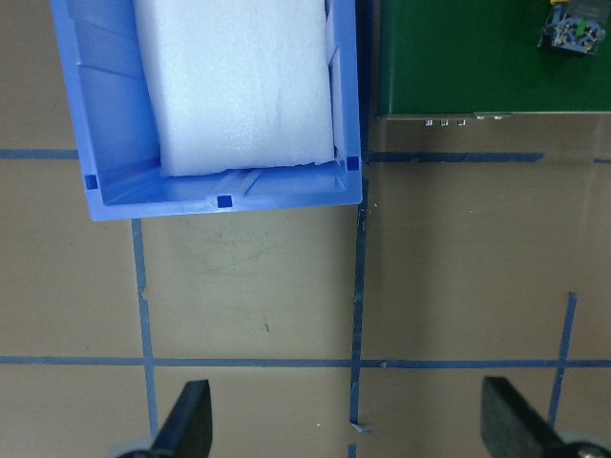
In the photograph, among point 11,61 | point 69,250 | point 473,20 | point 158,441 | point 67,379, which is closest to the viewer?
point 158,441

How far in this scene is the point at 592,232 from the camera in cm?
47.6

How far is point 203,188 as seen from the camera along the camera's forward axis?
369 mm

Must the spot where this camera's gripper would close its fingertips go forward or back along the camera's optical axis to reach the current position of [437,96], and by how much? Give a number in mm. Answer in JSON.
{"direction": "forward", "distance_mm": 209}

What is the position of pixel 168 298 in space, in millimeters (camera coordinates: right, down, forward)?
(-156, 75, 495)

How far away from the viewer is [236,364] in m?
0.516

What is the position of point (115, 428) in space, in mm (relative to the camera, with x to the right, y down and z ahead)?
(-235, 242, 538)

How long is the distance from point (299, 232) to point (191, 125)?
0.154 m

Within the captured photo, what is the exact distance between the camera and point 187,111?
16.14 inches

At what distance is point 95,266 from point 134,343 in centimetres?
9.8

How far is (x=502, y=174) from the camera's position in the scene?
46.0 cm

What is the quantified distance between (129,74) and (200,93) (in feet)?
0.202

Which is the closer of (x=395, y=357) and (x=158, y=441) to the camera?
(x=158, y=441)

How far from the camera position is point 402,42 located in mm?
360

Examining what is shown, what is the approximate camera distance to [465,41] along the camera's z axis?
360 millimetres

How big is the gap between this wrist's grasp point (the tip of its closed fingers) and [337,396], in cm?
39.3

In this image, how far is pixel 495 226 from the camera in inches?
18.68

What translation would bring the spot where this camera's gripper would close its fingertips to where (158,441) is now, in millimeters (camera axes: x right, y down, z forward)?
(-50, -4, -49)

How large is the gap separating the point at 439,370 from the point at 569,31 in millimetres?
367

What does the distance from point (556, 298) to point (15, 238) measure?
59.7 cm

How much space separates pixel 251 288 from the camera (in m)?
0.492

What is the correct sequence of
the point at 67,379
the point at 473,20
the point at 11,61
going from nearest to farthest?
the point at 473,20 → the point at 11,61 → the point at 67,379

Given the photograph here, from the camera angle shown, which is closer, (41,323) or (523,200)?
(523,200)

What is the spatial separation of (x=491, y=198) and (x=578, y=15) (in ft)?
0.598

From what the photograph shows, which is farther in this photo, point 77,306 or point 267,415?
point 267,415

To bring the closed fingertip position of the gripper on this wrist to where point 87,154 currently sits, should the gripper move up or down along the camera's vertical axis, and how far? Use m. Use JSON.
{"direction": "up", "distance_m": 0.112}

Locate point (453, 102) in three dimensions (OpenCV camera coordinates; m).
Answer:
(0.122, -0.108, 0.371)
